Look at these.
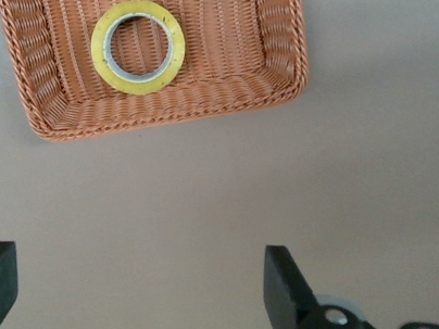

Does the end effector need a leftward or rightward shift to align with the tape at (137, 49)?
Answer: Left.
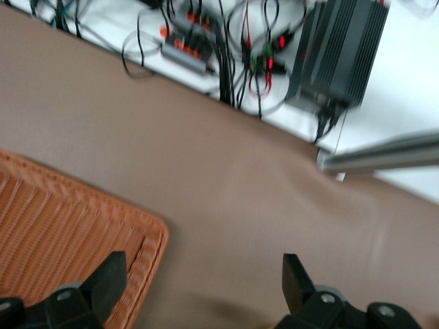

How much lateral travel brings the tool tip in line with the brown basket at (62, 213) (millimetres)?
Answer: Left 266 mm.
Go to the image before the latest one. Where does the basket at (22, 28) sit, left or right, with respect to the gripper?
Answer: Left.
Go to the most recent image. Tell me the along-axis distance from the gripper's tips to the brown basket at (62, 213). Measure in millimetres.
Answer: 290 mm.
